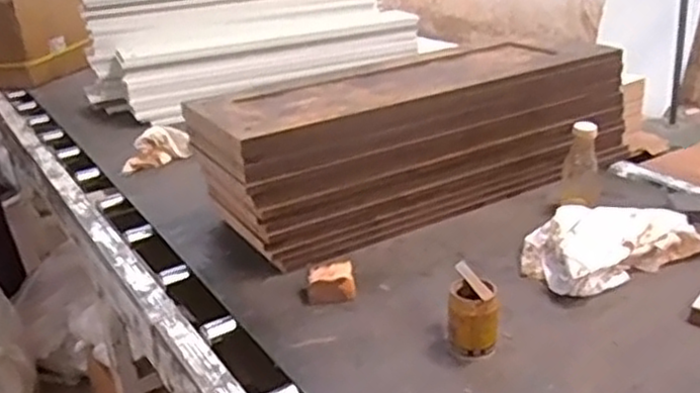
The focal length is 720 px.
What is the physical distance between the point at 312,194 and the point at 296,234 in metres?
0.073

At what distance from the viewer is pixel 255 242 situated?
1.280m

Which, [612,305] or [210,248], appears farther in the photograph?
[210,248]

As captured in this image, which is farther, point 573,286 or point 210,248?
point 210,248

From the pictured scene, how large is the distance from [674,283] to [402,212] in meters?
0.481

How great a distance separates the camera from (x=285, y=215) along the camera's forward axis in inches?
47.24

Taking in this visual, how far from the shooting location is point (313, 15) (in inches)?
89.80

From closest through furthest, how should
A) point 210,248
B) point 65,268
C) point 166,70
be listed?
point 210,248 < point 166,70 < point 65,268

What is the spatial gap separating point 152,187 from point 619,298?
1.114 metres

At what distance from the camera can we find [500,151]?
140.0 cm

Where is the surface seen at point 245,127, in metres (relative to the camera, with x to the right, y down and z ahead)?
(-0.167, -0.110, 1.156)

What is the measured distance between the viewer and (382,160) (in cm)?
129.3

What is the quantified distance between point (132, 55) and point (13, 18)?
789 mm

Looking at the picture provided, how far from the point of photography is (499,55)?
1.546m

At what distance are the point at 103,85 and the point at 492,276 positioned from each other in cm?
148.5

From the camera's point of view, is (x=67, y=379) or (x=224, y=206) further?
(x=67, y=379)

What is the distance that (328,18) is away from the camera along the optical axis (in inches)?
90.02

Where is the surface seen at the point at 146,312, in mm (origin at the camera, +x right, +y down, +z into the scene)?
(-326, 186, 1164)

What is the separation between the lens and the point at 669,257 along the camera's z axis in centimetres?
116.6

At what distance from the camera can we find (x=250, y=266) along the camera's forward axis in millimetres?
1261

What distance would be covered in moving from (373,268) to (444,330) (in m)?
0.223

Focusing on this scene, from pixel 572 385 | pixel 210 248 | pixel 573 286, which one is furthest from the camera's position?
pixel 210 248

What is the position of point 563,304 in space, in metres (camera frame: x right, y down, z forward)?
(0.326, 0.165, 1.095)
